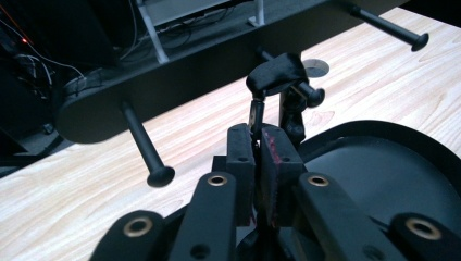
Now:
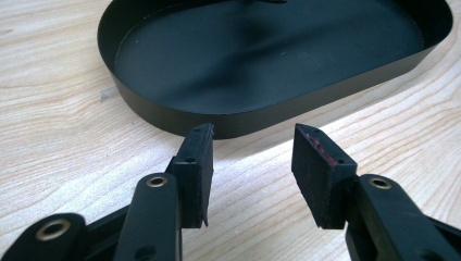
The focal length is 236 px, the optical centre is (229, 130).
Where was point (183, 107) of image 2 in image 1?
out of view
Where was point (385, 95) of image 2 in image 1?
out of view
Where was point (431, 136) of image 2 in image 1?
out of view
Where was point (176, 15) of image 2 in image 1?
hidden
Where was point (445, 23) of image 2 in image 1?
out of view
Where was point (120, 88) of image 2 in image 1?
out of view
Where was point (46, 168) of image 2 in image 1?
out of view
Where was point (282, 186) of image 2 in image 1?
out of view
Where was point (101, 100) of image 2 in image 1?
out of view
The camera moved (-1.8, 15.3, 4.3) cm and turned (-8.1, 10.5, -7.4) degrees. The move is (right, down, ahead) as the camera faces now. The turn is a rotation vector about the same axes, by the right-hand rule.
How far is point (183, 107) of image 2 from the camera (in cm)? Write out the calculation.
Same point in image 1: out of view, so can't triangulate
Depth ≈ 16.3 cm
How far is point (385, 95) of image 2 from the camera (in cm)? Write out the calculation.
Same point in image 1: out of view, so can't triangulate
Depth ≈ 18.7 cm
